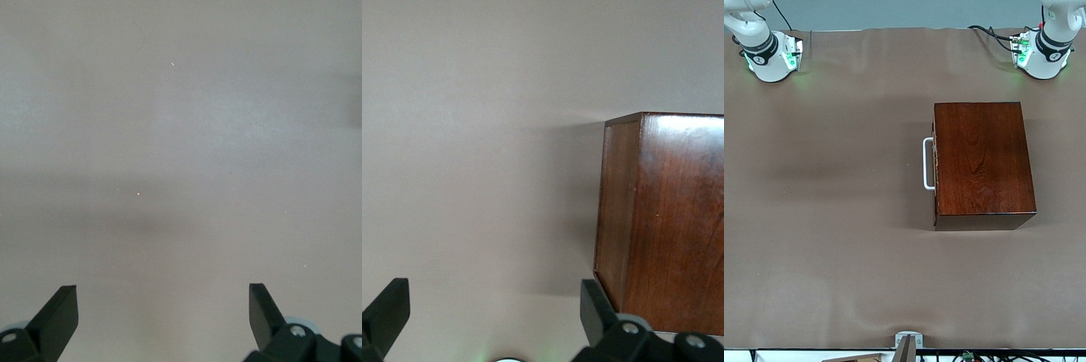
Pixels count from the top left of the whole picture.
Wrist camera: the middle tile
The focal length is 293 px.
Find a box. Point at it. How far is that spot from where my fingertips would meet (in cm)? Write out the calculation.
Where the fingertips would meet: pixel (494, 294), depth ≈ 16.4 cm
Box: pixel (692, 226), depth ≈ 43.5 cm
Ahead = object depth − fingertip depth = 43.5 − 16.4 = 27.1 cm
Right of the fingertips ≈ 27.9 cm
Down from the fingertips ≈ 0.1 cm
Total distance = √(ahead² + right² + down²) = √(27.1² + 27.9² + 0.1²) = 38.9 cm
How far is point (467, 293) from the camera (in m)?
0.703
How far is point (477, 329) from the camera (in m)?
0.715
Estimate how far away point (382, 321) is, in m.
0.123
